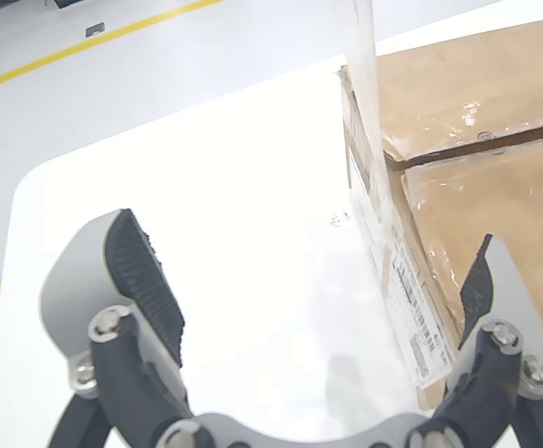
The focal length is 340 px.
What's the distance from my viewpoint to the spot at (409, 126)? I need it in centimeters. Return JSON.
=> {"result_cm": 19.8}
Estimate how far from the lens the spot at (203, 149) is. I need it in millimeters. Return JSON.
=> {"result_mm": 476}
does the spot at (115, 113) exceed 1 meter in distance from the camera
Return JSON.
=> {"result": true}
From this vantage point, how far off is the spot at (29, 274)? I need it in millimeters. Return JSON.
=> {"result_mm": 430}
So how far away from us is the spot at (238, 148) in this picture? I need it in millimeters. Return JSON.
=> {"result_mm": 464}
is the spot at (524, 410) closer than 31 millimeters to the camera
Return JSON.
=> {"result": false}
